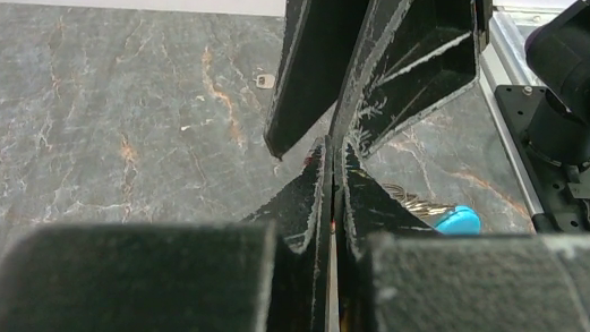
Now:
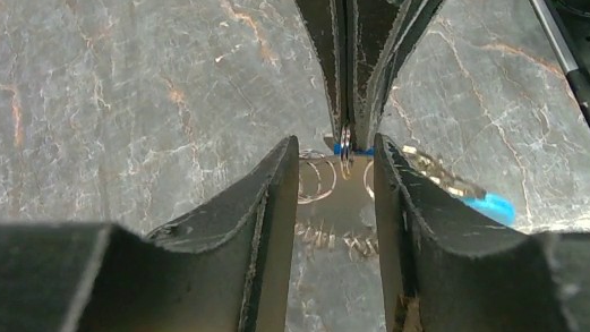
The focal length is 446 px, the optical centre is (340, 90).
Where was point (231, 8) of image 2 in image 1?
[212, 86]
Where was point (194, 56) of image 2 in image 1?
[160, 119]
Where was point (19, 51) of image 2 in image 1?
out of view
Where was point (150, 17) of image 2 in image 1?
[127, 75]
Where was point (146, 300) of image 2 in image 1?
on the gripper
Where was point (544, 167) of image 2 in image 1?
hidden
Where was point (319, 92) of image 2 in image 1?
[279, 181]
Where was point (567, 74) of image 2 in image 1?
[533, 216]
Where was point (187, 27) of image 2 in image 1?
[162, 92]
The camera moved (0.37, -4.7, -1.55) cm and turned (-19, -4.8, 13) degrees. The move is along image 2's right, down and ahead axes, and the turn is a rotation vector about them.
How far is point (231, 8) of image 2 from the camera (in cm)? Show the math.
Same point in image 1: (212, 86)
Lens distortion: small
Without the rotation = (212, 86) rotated by (19, 4.8, -13) degrees = (232, -39)
Parallax in y = -39 - 8 = -47 px
Pixels from centre = -39 - 90 = -129 px
Depth = (focal length * move down - pixels from centre * move ahead) / parallax = (446 * (-4.7) - (-129) * (-1.55)) / (-47) = (-2096.2 - 199.95) / (-47) = -2296.15 / (-47) = 48.9 cm
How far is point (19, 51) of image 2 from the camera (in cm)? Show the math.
Same point in image 1: out of view, so can't triangulate
Depth ≈ 51.4 cm
